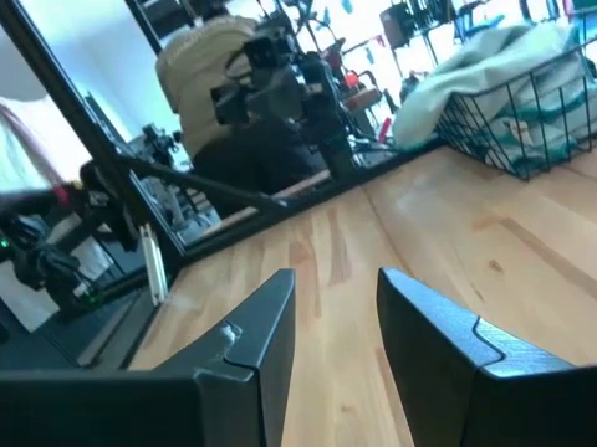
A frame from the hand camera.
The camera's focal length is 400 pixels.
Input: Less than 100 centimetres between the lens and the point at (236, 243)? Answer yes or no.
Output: Yes.
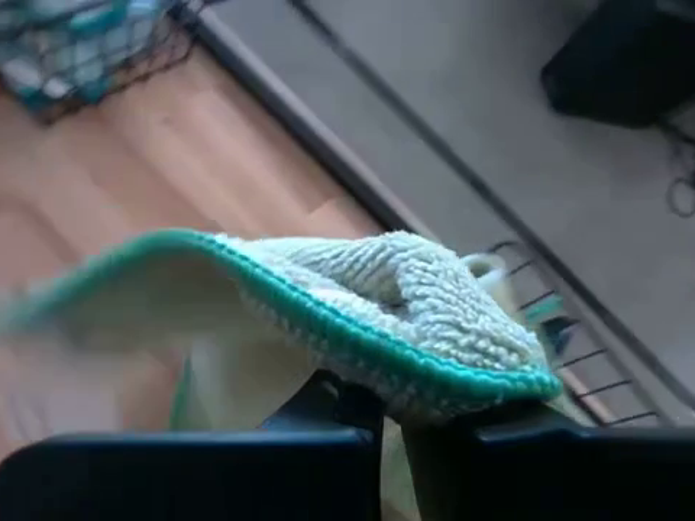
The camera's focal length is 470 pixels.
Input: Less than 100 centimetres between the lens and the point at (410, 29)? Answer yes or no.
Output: No.
